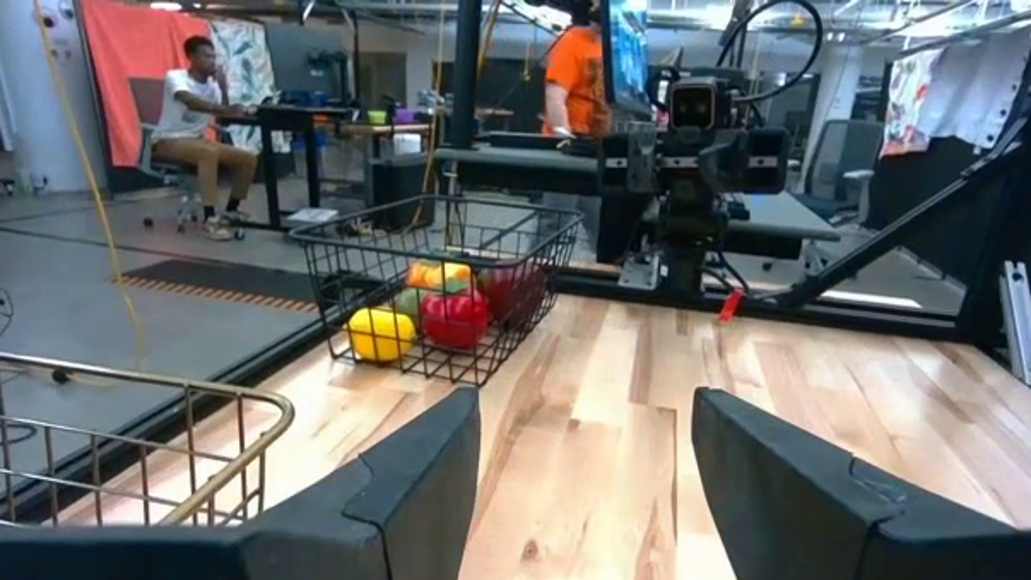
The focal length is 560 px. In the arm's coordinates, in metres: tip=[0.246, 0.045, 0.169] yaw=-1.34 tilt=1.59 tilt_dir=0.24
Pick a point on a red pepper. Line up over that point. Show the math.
Red pepper: pixel (452, 310)
Where the gripper would land: below the image
Error right in the image ~ -0.090 m
Error up in the image ~ 0.418 m
Image right, in the arm's axes = (cos(yaw), sin(yaw)) = (cos(-1.34), sin(-1.34)) = (0.229, -0.973)
Image up, in the arm's axes = (-sin(yaw), cos(yaw)) = (0.973, 0.229)
Move = error right * image right + error up * image up = -0.090 * (0.229, -0.973) + 0.418 * (0.973, 0.229) = (0.386, 0.183) m
Goal = tip + move = (0.246, 0.045) + (0.386, 0.183) = (0.632, 0.228) m
Distance to move = sqrt(0.386**2 + 0.183**2) = 0.427 m
Lined up to begin with (within 0.02 m)? 0.427 >= 0.02, so no
